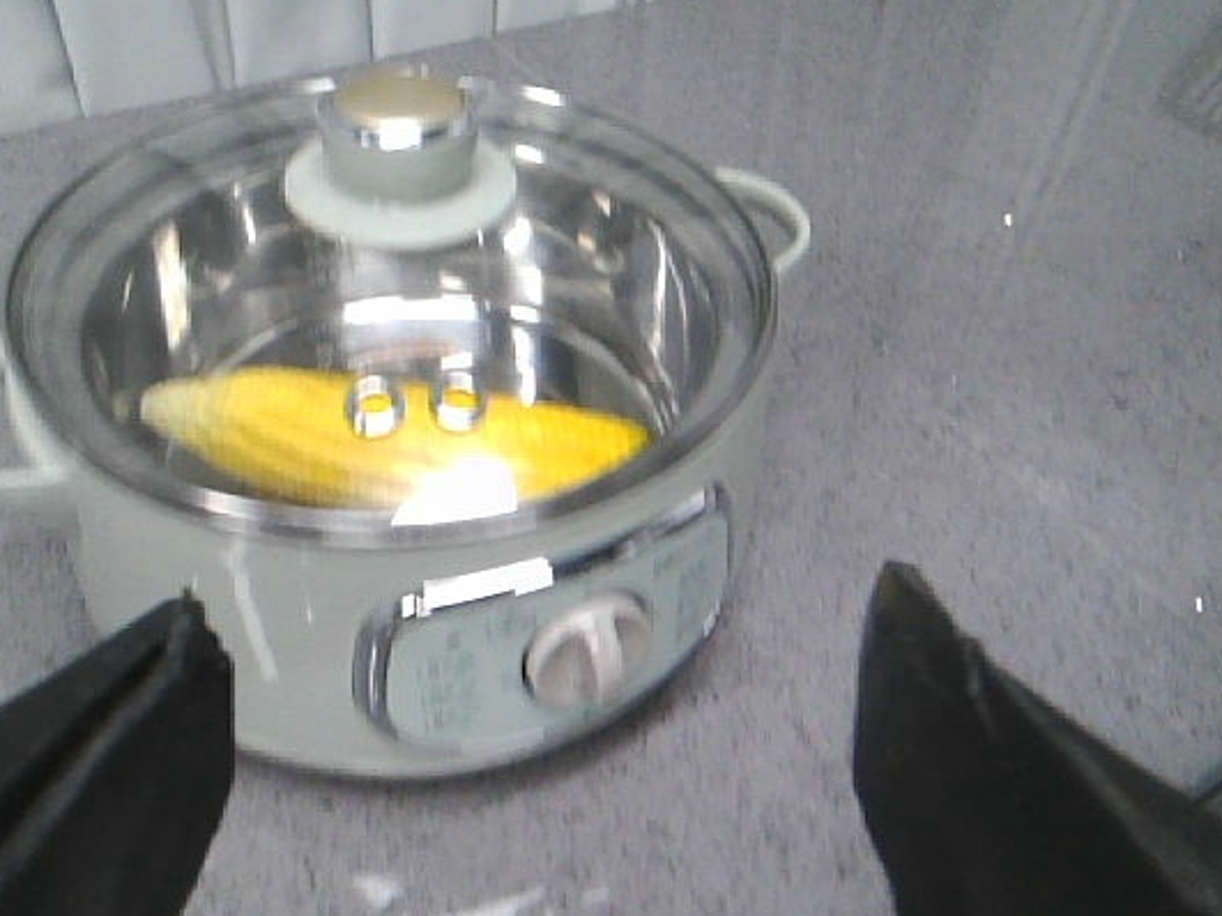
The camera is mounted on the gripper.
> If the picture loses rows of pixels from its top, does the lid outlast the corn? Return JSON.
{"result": "no"}
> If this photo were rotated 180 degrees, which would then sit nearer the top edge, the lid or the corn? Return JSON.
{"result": "the corn"}
